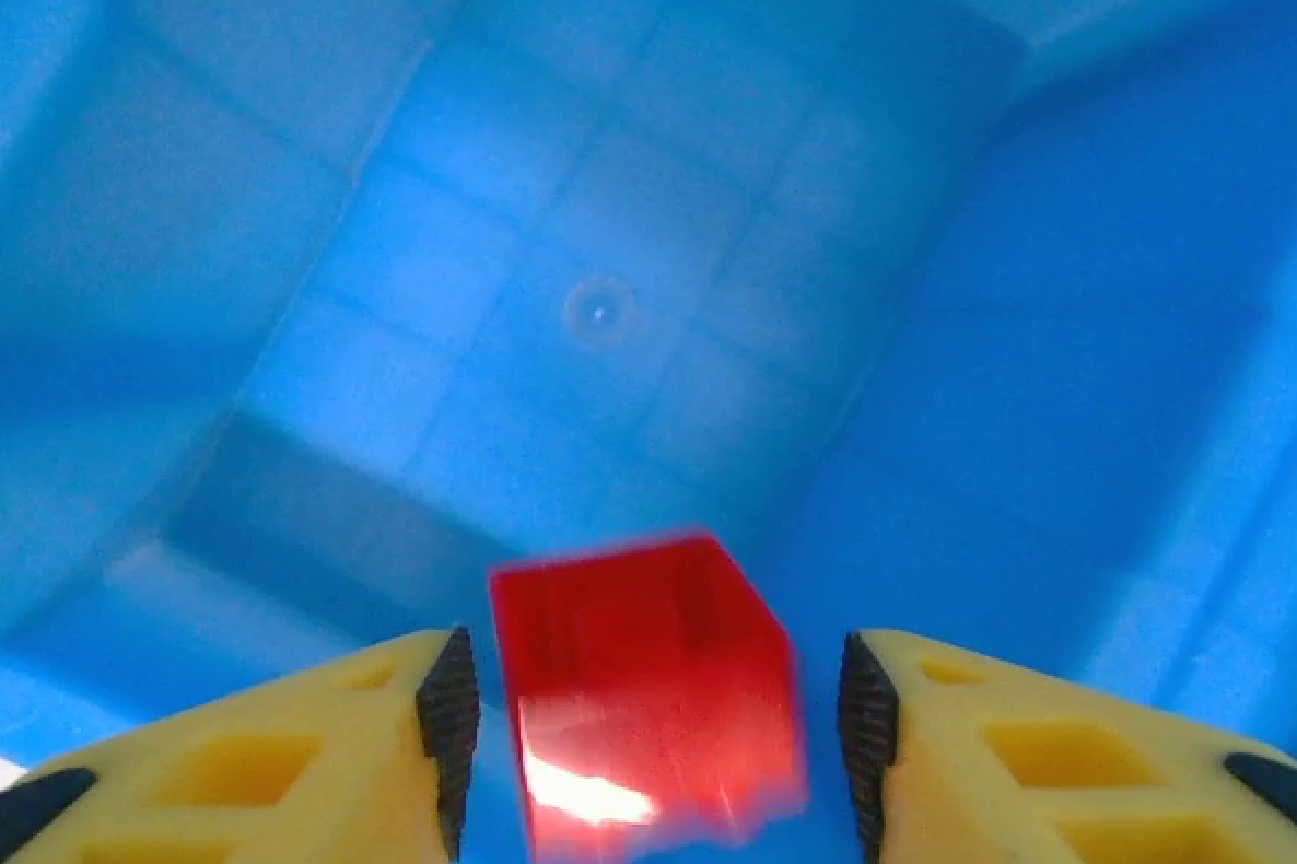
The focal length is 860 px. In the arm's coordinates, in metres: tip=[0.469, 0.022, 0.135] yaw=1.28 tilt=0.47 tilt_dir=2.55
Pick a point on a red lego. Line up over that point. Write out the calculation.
Red lego: pixel (648, 661)
Spot straight below the gripper: (653, 666)
Error right in the image ≈ 0.000 m
Error up in the image ≈ 0.000 m
Image right, in the arm's axes = (cos(yaw), sin(yaw)) = (cos(1.28), sin(1.28)) = (0.287, 0.958)
Image up, in the arm's axes = (-sin(yaw), cos(yaw)) = (-0.958, 0.287)
Move = error right × image right + error up × image up = 0.000 × (0.287, 0.958) + 0.000 × (-0.958, 0.287) = (0.000, 0.000) m
New position = tip + move = (0.469, 0.022) + (0.000, 0.000) = (0.469, 0.022) m
Distance to move = √(0.000² + 0.000²) = 0.000 m
Lined up before moving (within 0.02 m)? 0.000 < 0.02, so yes
